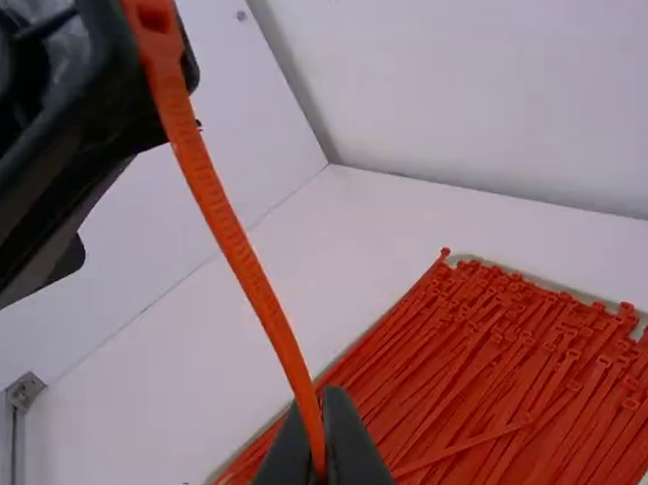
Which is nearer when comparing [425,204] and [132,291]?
[425,204]

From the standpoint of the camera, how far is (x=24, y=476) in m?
0.55

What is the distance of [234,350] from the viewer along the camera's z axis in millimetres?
570

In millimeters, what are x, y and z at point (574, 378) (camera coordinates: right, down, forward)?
(188, 103, 344)

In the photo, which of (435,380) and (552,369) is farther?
(435,380)

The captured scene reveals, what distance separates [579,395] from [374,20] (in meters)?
0.50

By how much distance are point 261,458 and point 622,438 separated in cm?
28.8

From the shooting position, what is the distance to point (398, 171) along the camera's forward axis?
0.78m

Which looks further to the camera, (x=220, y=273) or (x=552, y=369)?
(x=220, y=273)

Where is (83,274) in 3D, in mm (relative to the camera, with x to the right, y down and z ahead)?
(-368, 50, 697)

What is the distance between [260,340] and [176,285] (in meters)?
0.28

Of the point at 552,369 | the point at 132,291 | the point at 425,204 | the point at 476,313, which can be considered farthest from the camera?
the point at 132,291

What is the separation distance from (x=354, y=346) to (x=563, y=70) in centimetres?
34.2

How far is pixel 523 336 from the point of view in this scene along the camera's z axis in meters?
0.39

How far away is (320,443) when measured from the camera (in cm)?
7.1

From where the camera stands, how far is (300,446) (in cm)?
6.8

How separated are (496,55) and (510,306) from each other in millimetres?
270

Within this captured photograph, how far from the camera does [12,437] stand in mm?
593

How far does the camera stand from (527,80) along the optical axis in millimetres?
485

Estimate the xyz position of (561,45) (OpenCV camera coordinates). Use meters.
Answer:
(0.225, -0.187, 0.434)

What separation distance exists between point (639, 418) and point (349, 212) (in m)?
0.48

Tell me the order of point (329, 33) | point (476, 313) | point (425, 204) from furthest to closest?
point (329, 33) > point (425, 204) > point (476, 313)

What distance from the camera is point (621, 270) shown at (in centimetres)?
41.9
